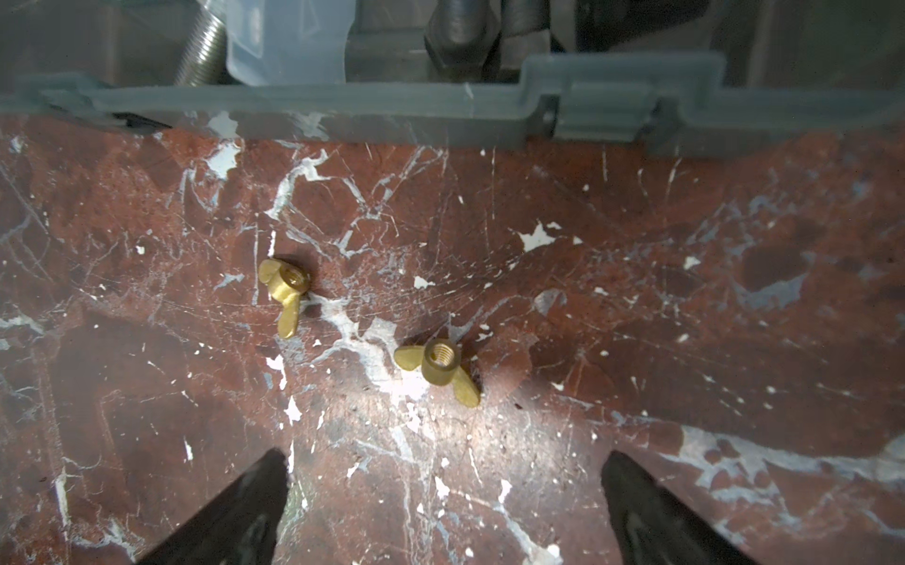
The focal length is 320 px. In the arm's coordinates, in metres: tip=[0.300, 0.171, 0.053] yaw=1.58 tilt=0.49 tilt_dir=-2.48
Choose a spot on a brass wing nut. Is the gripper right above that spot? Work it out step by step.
Brass wing nut: pixel (438, 358)
Going straight down, the gripper lands at: (466, 407)
Error right in the image: about -0.011 m
Error up in the image: about 0.019 m
Image right, in the arm's axes = (cos(yaw), sin(yaw)) = (cos(1.58), sin(1.58)) = (-0.009, 1.000)
Image up, in the arm's axes = (-sin(yaw), cos(yaw)) = (-1.000, -0.009)
Move = error right * image right + error up * image up = -0.011 * (-0.009, 1.000) + 0.019 * (-1.000, -0.009) = (-0.019, -0.011) m
Goal = tip + move = (0.300, 0.171) + (-0.019, -0.011) = (0.281, 0.160) m
Distance to move = sqrt((-0.019)^2 + (-0.011)^2) = 0.022 m
Lined up (within 0.02 m)? 0.022 >= 0.02, so no
